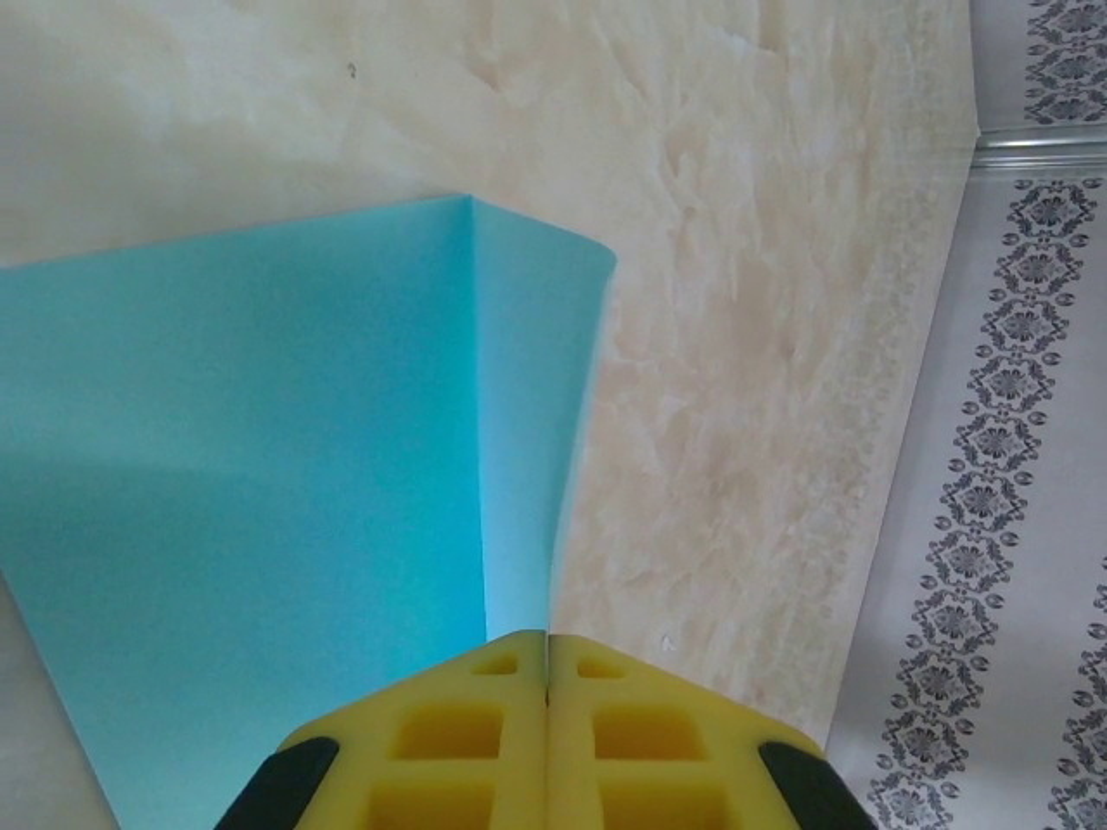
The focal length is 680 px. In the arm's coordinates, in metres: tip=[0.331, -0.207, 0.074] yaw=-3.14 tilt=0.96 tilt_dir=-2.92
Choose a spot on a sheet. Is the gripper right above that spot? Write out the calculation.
Sheet: pixel (258, 483)
Spot straight below the gripper: (294, 554)
Error right in the image ≈ -0.005 m
Error up in the image ≈ 0.016 m
Image right, in the arm's axes = (cos(yaw), sin(yaw)) = (cos(-3.14), sin(-3.14)) = (-1.000, -0.002)
Image up, in the arm's axes = (-sin(yaw), cos(yaw)) = (0.002, -1.000)
Move = error right · image right + error up · image up = -0.005 · (-1.000, -0.002) + 0.016 · (0.002, -1.000) = (0.005, -0.016) m
Target = tip + move = (0.331, -0.207) + (0.005, -0.016) = (0.336, -0.223) m
Distance to move = √(0.005² + (-0.016)²) = 0.017 m
Lined up (within 0.02 m)? 0.017 < 0.02, so yes
